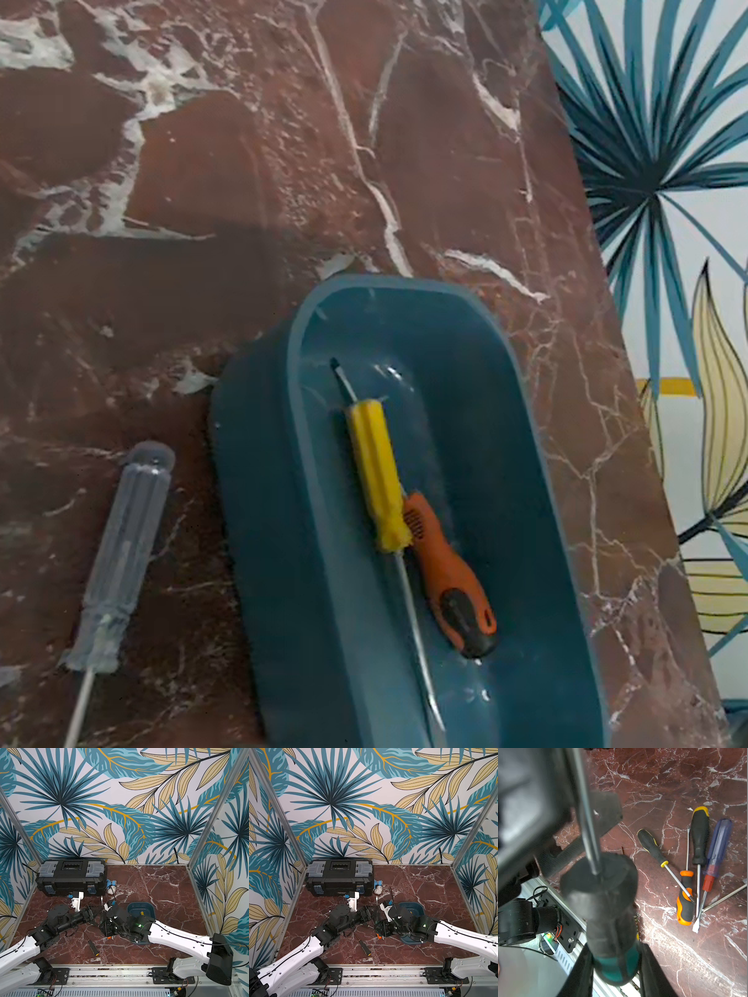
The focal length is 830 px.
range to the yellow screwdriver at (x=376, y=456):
40.4 cm
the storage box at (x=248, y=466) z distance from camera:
33.4 cm
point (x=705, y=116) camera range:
72.3 cm
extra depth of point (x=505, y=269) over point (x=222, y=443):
24.5 cm
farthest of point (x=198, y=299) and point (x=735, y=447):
Point (x=735, y=447)
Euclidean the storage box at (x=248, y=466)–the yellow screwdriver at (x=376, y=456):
8.6 cm
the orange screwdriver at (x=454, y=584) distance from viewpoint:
41.8 cm
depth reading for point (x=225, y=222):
40.1 cm
